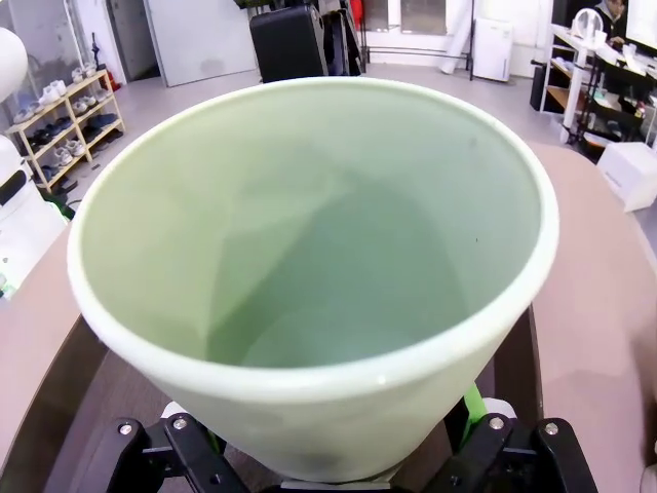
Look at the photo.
Range to the surface at <237, 62>? A rough figure will do.

Looks like 341cm.

For the log: distance between the surface at <475, 43> and the surface at <326, 308>? A rough figure will do.

That's roughly 353cm.

what depth is the surface at <326, 308> at
A rough figure will do.

About 15cm.

Quick check: how far is the surface at <129, 448> from the surface at <540, 90>? A rough figure will do.

314cm

